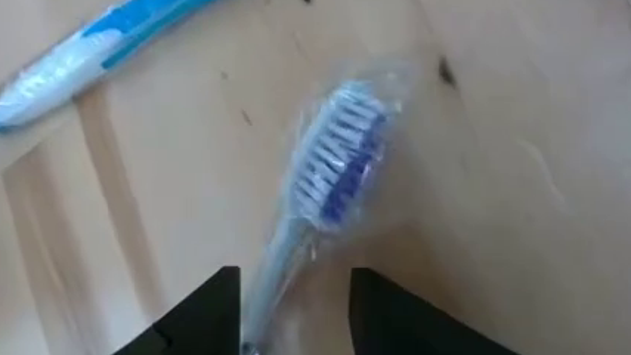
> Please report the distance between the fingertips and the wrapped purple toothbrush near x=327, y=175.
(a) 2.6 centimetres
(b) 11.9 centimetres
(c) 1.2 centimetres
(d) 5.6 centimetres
(a)
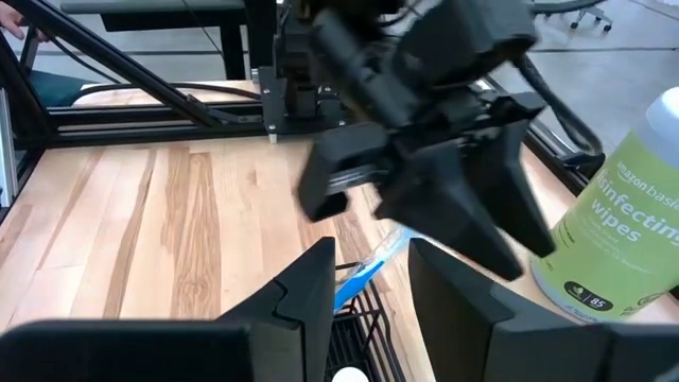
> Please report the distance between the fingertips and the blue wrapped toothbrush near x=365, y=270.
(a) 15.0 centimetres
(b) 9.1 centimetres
(a)
